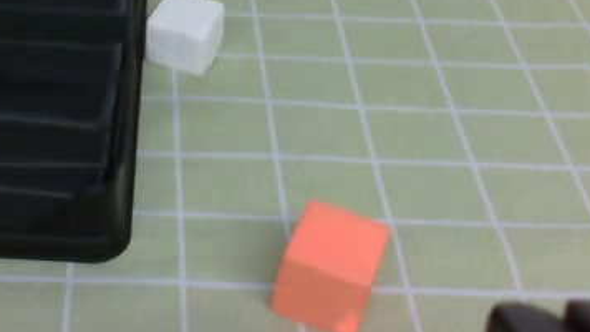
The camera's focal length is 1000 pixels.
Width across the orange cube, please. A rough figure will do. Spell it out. thirty-seven millimetres
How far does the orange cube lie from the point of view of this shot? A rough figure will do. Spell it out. four hundred fourteen millimetres
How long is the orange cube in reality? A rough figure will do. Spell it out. fifty-four millimetres
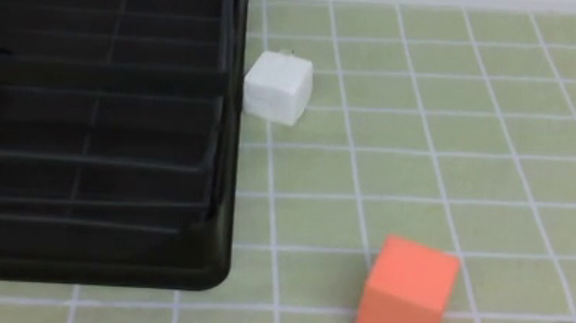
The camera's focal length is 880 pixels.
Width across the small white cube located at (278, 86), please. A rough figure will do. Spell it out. forty-five millimetres
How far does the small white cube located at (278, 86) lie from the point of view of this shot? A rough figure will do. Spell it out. five hundred sixty-two millimetres
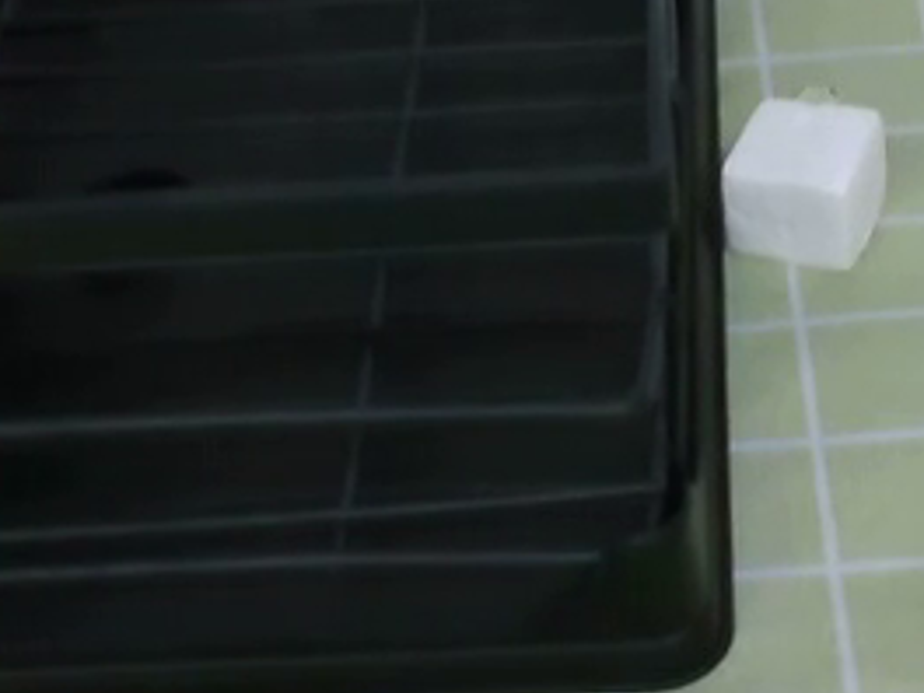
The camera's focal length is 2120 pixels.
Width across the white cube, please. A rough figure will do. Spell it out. forty-five millimetres
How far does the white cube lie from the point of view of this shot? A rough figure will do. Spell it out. five hundred sixty-three millimetres
